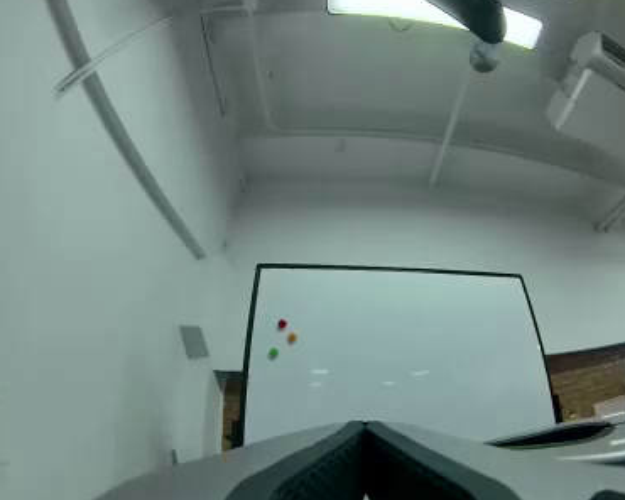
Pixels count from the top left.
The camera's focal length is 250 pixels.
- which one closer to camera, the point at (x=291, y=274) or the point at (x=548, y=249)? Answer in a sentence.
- The point at (x=291, y=274) and the point at (x=548, y=249) differ in depth, and the closer of them is the point at (x=291, y=274).
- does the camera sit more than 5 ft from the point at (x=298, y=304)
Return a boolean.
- False
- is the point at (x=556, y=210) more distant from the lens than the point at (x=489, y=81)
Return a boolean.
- True
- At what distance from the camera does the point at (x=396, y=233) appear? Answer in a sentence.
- From where the picture was taken, the point at (x=396, y=233) is about 6.1 ft away.
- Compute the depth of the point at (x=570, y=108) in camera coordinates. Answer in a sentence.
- The depth of the point at (x=570, y=108) is 3.5 ft.
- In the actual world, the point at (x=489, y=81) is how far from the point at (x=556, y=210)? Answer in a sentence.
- The straight-line distance between the point at (x=489, y=81) and the point at (x=556, y=210) is 5.1 ft.
